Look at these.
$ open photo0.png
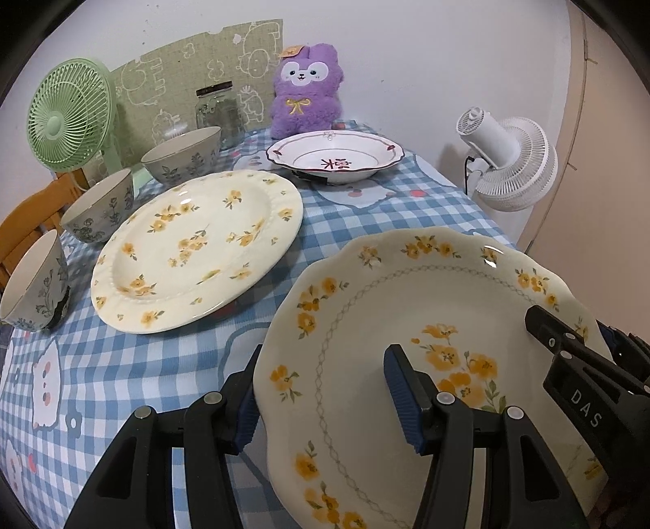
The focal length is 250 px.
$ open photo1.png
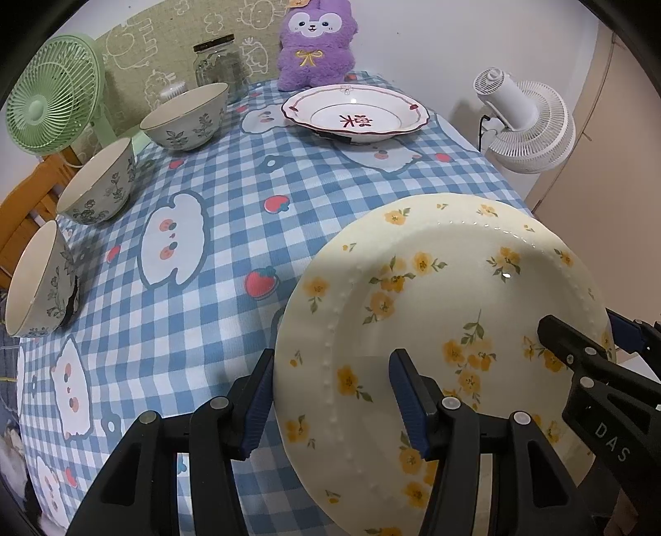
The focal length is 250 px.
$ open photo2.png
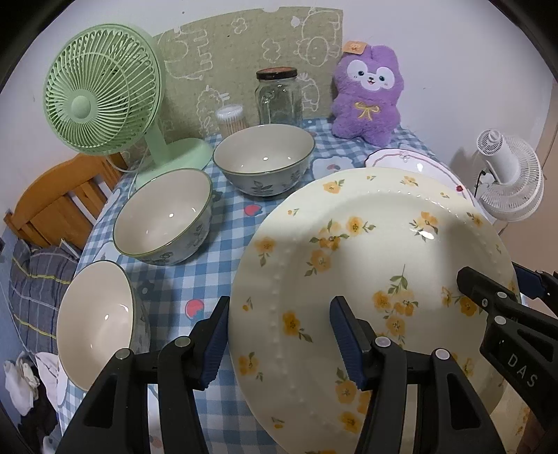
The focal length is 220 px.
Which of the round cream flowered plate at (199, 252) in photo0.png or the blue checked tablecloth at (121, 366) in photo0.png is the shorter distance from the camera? blue checked tablecloth
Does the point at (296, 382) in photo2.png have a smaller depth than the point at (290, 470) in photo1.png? yes
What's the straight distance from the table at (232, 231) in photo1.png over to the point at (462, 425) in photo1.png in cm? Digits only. 20.0
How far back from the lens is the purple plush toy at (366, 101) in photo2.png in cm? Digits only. 29.4
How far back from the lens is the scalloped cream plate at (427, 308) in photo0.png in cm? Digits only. 14.5
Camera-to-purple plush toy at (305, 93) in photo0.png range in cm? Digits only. 37.7
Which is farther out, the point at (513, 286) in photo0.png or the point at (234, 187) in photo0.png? point at (234, 187) in photo0.png
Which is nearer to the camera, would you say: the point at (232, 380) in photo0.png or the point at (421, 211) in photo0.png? point at (232, 380) in photo0.png
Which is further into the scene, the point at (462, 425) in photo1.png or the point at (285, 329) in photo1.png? point at (285, 329) in photo1.png
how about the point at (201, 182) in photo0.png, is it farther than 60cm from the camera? no
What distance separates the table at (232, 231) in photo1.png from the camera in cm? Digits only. 19.3
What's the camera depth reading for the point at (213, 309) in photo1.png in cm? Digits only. 16.1
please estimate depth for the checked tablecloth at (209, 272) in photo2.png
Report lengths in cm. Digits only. 22.4
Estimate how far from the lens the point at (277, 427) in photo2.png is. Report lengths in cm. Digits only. 7.3
